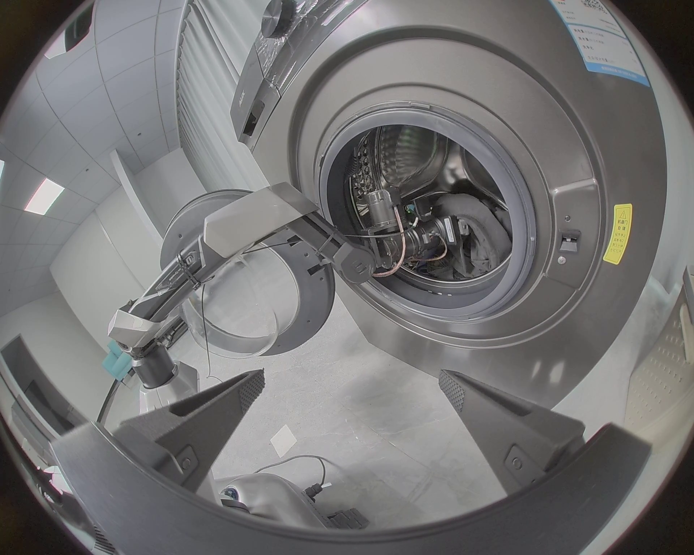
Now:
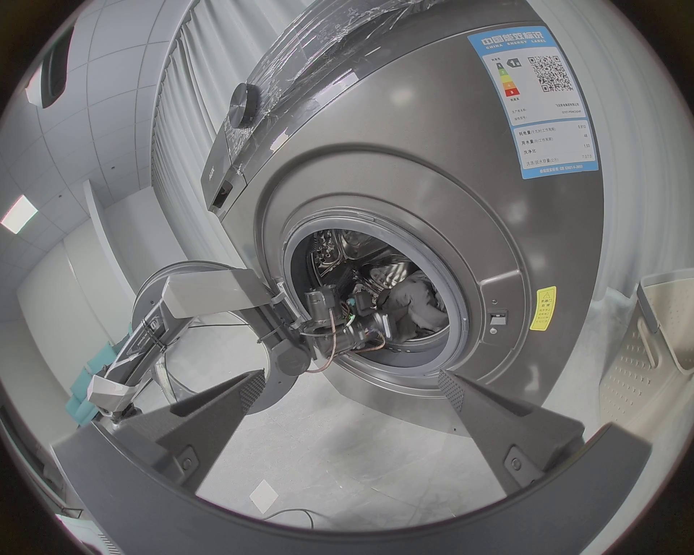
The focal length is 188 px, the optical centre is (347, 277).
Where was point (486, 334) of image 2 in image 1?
[552, 264]
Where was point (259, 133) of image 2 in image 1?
[295, 38]
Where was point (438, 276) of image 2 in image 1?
[507, 178]
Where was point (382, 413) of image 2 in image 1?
[410, 365]
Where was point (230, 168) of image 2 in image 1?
[263, 82]
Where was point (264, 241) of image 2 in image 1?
[298, 162]
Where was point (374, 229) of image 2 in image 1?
[430, 119]
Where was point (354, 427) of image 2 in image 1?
[379, 377]
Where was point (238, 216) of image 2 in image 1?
[271, 139]
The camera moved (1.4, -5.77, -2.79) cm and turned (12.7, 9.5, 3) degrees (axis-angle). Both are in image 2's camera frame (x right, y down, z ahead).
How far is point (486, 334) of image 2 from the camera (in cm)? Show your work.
Match in image 1: (552, 264)
Lens distortion: too large to triangulate
Estimated depth ≈ 18.4 cm
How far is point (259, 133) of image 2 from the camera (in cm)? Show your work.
Match in image 1: (295, 38)
Lens distortion: too large to triangulate
Estimated depth ≈ 17.7 cm
